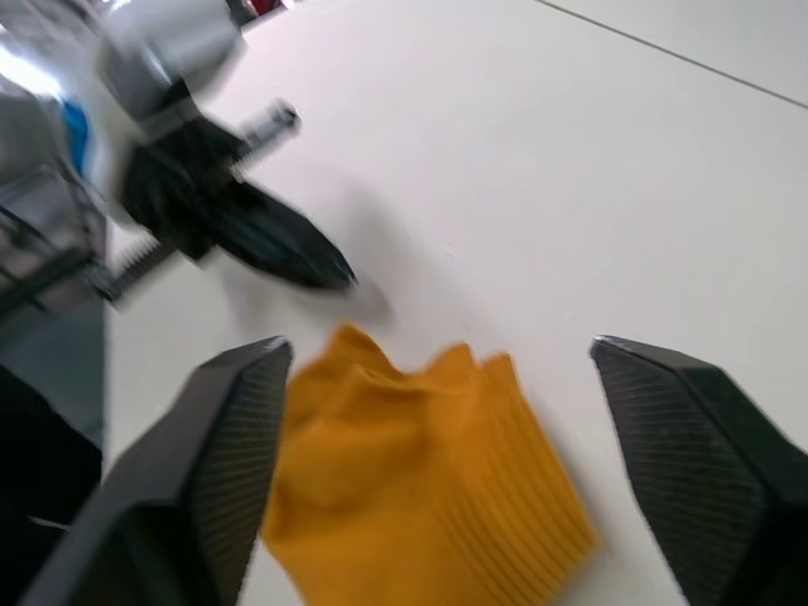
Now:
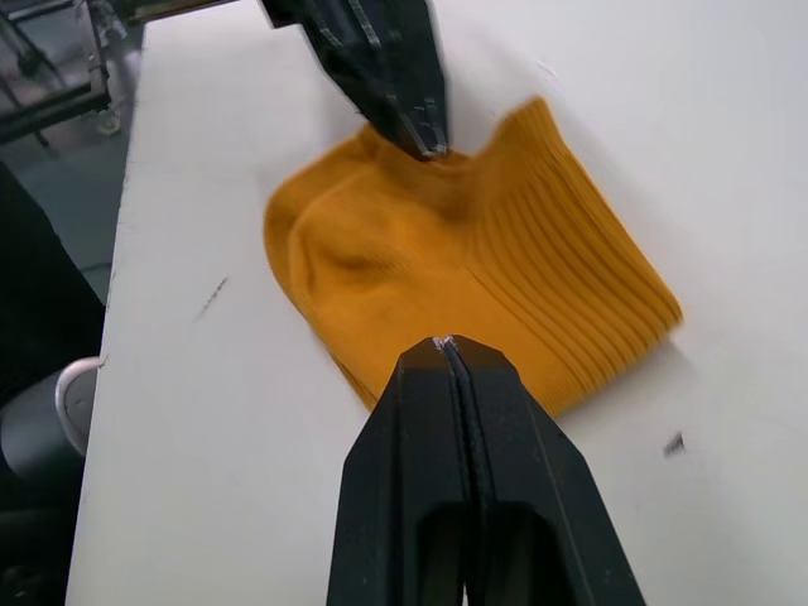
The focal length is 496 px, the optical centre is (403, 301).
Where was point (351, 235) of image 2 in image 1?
[314, 491]
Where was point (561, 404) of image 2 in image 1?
out of view
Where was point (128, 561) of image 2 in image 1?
out of view
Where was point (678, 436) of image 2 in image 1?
out of view
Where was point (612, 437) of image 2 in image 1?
out of view
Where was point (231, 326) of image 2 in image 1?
hidden
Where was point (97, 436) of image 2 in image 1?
out of view
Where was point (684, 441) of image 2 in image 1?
out of view
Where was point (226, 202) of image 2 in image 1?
hidden
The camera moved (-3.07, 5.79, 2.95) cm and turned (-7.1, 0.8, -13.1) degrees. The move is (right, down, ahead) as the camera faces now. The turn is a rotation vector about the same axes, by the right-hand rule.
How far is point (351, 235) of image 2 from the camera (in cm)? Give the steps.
In image 1: (314, 491)
Lens distortion: small
Corrected for the turn = (314, 491) rotated by (7.1, -0.8, 13.1) degrees = (278, 400)
Shift in y = 400 - 235 = 165 px
Pixels from centre = 400 - 301 = 99 px
Depth = (focal length · move down - pixels from centre · move ahead) / shift = (496 · 5.79 - 99 · 2.95) / 165 = (2871.84 - 292.05) / 165 = 2579.79 / 165 = 15.6 cm
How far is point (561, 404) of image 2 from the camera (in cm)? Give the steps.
In image 1: out of view, so can't triangulate
Depth by eye ≈ 12.4 cm
